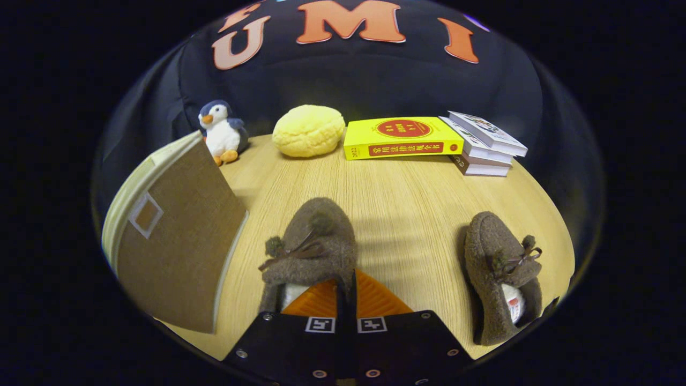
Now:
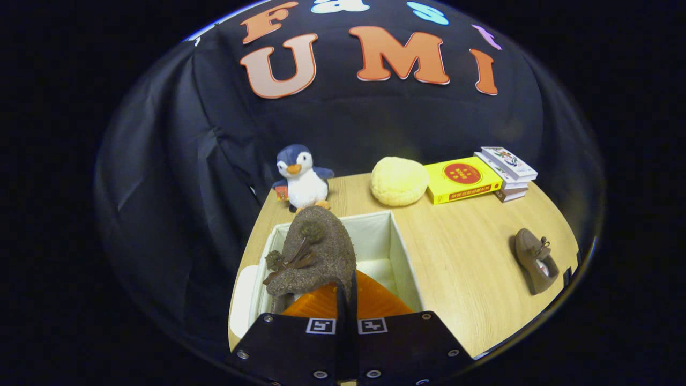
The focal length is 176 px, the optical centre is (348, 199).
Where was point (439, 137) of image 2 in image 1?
[392, 97]
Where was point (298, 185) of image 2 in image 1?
[211, 135]
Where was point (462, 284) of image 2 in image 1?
hidden
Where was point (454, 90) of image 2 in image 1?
[413, 49]
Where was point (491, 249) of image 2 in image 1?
[411, 229]
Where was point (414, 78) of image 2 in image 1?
[359, 37]
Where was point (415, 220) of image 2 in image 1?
[309, 175]
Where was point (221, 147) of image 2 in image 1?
[185, 112]
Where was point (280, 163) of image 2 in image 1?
[199, 115]
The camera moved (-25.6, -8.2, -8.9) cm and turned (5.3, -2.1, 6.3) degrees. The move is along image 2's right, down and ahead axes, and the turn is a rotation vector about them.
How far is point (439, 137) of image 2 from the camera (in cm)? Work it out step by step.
Match in image 1: (392, 97)
Lens distortion: too large to triangulate
Depth by eye ≈ 63.6 cm
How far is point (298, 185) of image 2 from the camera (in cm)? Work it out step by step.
Match in image 1: (211, 135)
Lens distortion: too large to triangulate
Depth by eye ≈ 47.4 cm
